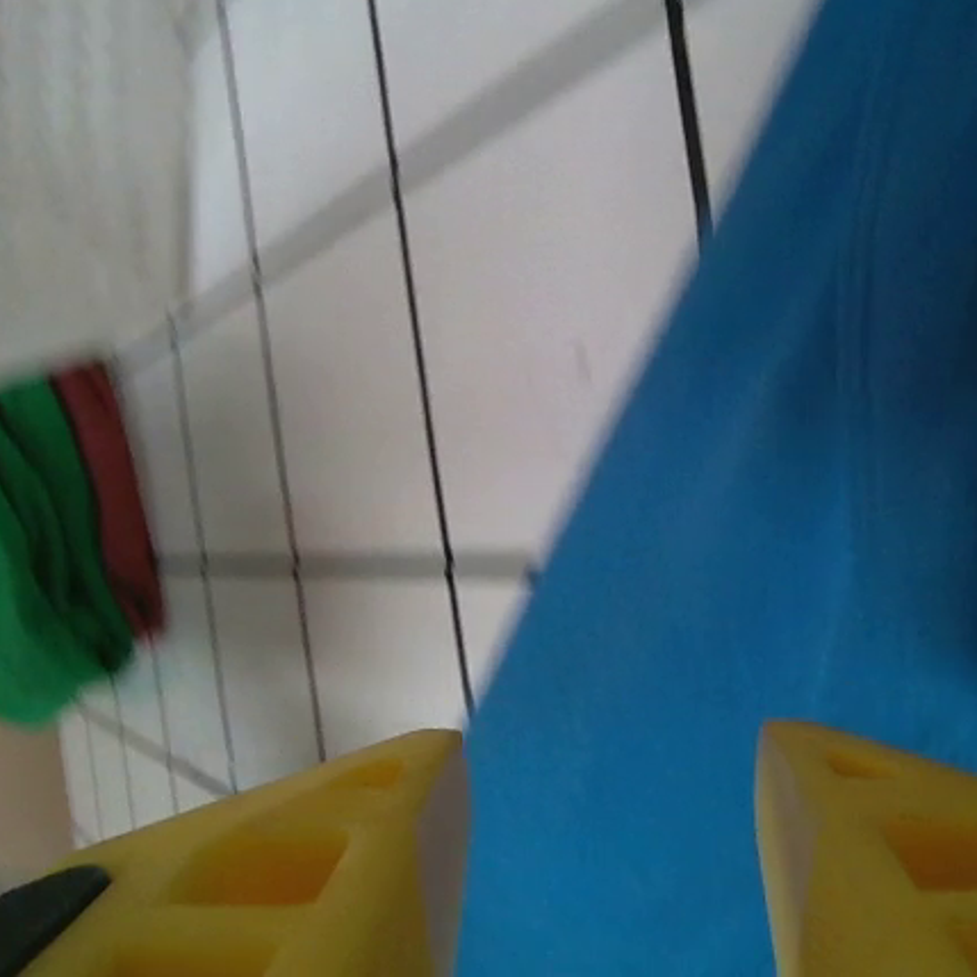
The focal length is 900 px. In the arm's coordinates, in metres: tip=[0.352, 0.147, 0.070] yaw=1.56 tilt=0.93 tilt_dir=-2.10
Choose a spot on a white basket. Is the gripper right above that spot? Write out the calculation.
White basket: at (26, 185)
Where the gripper would land: (895, 662)
Error right in the image ~ -0.280 m
Error up in the image ~ 0.110 m
Image right, in the arm's axes = (cos(yaw), sin(yaw)) = (cos(1.56), sin(1.56)) = (0.011, 1.000)
Image up, in the arm's axes = (-sin(yaw), cos(yaw)) = (-1.000, 0.011)
Move = error right * image right + error up * image up = -0.280 * (0.011, 1.000) + 0.110 * (-1.000, 0.011) = (-0.113, -0.279) m
Goal = tip + move = (0.352, 0.147) + (-0.113, -0.279) = (0.239, -0.132) m
Distance to move = sqrt((-0.113)**2 + (-0.279)**2) = 0.301 m
Lined up (within 0.02 m)? 0.301 >= 0.02, so no
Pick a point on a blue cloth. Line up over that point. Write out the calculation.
Blue cloth: at (780, 549)
Where the gripper would land: (895, 662)
Error right in the image ~ -0.021 m
Error up in the image ~ 0.013 m
Image right, in the arm's axes = (cos(yaw), sin(yaw)) = (cos(1.56), sin(1.56)) = (0.011, 1.000)
Image up, in the arm's axes = (-sin(yaw), cos(yaw)) = (-1.000, 0.011)
Move = error right * image right + error up * image up = -0.021 * (0.011, 1.000) + 0.013 * (-1.000, 0.011) = (-0.013, -0.021) m
Goal = tip + move = (0.352, 0.147) + (-0.013, -0.021) = (0.339, 0.126) m
Distance to move = sqrt((-0.013)**2 + (-0.021)**2) = 0.025 m
Already lined up (within 0.02 m)? 0.025 >= 0.02, so no
